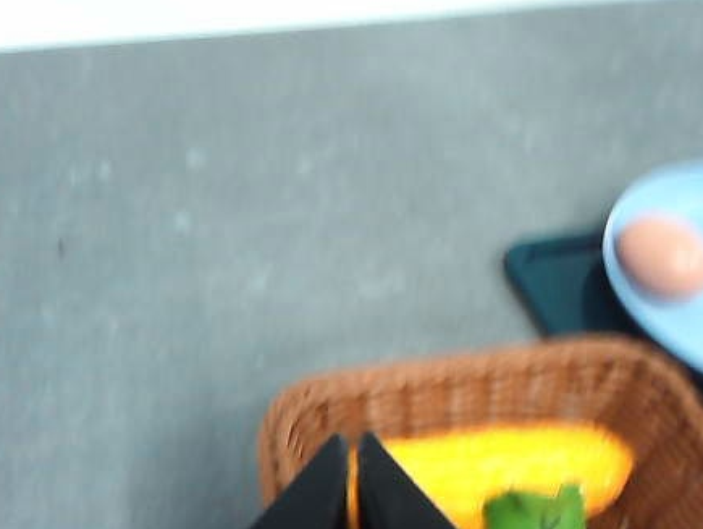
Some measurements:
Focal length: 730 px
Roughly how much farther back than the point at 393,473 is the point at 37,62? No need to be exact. roughly 56 centimeters
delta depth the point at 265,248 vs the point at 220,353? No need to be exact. roughly 7 centimeters
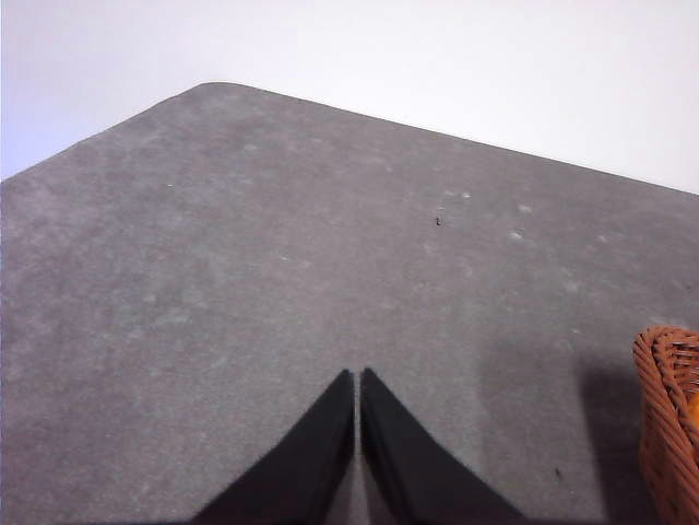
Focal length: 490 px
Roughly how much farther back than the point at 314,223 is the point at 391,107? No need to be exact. roughly 29 centimeters
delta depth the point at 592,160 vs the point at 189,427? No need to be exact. roughly 47 centimeters
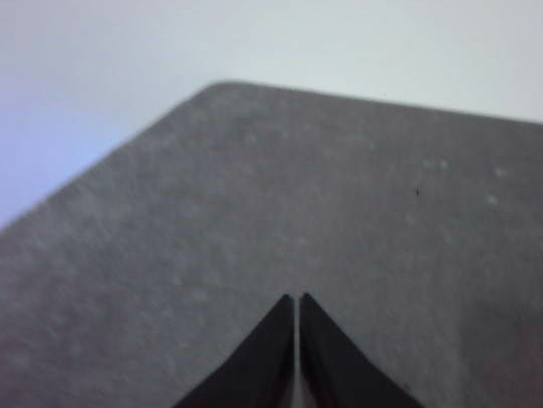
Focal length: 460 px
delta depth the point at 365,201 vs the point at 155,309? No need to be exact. roughly 14 centimeters
